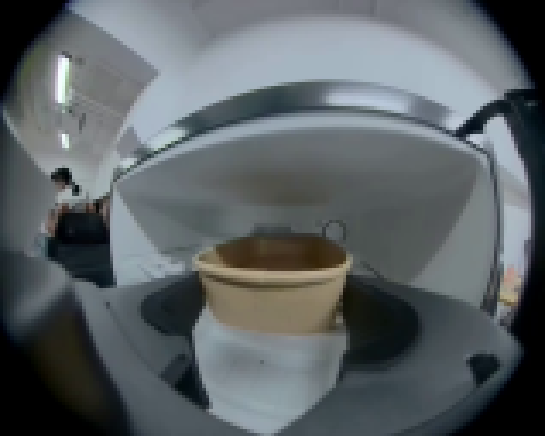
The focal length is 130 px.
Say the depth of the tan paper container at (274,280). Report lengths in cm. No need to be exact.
6 centimeters
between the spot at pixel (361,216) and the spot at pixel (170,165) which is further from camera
the spot at pixel (361,216)
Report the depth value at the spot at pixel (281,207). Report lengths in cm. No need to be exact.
25 centimeters
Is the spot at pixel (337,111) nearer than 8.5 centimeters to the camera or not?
yes
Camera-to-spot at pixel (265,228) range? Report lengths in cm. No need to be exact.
26 centimeters
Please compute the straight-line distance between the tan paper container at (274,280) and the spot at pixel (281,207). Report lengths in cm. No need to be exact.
20 centimeters
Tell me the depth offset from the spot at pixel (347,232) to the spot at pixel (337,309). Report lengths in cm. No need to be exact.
-15 centimeters
